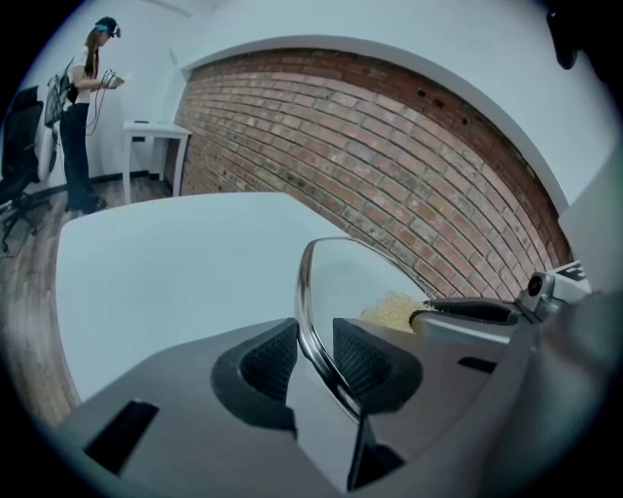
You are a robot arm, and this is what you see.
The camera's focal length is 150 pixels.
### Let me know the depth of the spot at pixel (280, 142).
Around 59.9 cm

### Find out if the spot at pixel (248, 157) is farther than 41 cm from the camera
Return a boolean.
True

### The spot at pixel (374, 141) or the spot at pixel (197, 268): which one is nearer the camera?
The spot at pixel (197, 268)

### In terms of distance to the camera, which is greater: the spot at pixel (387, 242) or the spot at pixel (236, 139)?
The spot at pixel (236, 139)

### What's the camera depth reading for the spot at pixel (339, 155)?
Around 52.4 cm

